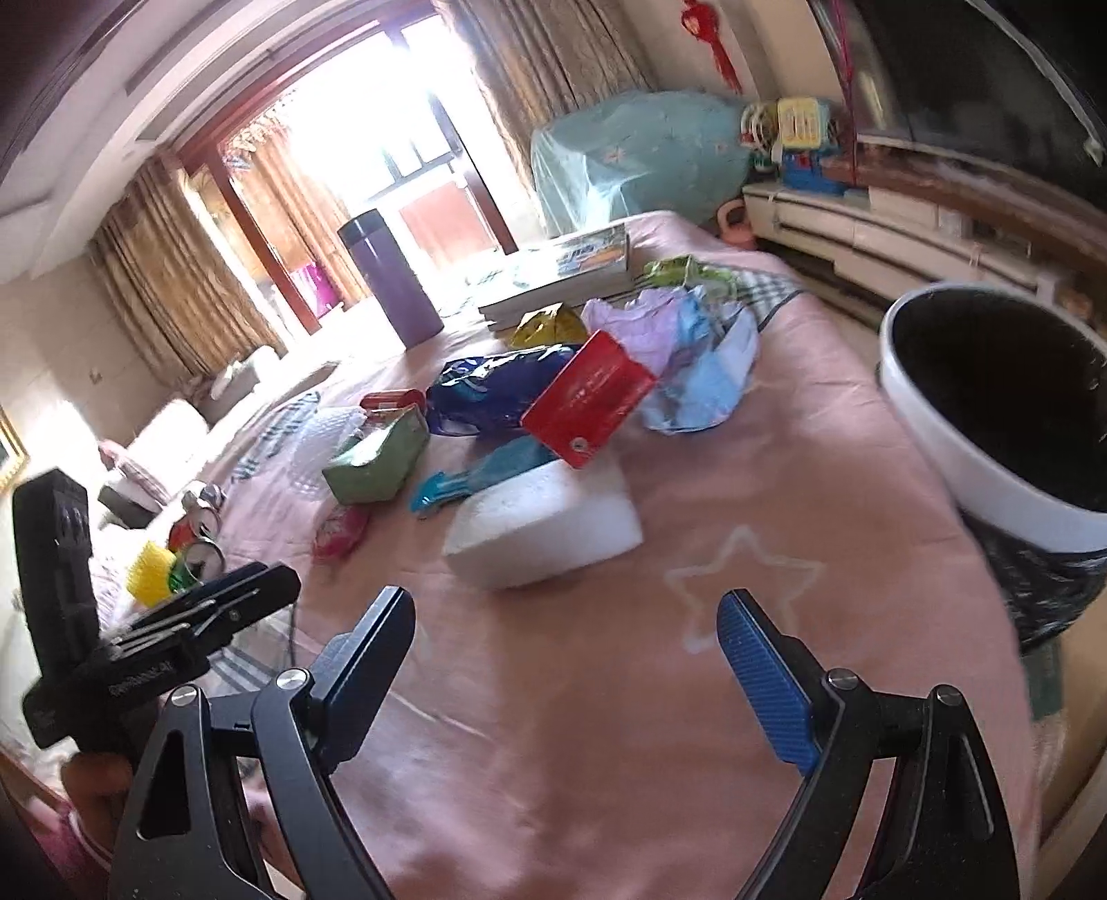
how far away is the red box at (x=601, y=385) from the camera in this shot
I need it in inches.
about 6.3 inches
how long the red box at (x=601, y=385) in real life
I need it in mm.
about 47 millimeters
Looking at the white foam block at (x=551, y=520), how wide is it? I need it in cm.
about 4.7 centimeters
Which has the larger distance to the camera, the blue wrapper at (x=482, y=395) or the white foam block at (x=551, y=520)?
the blue wrapper
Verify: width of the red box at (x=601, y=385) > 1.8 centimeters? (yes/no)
yes
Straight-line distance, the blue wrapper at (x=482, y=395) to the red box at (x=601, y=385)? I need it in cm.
about 11.3 centimeters
